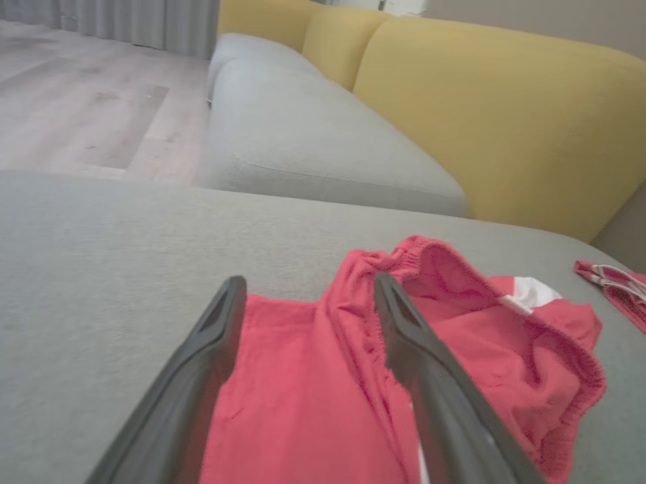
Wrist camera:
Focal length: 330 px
Q: Need depth of point (190, 109) from the camera. Use metres.
A: Roughly 1.830 meters from the viewpoint.
Q: Point (352, 422): more than 0.3 meters from the lens or not?
A: no
Q: Find the distance between point (62, 345) and point (101, 152). Use metres.
A: Around 1.245 meters, point to point.
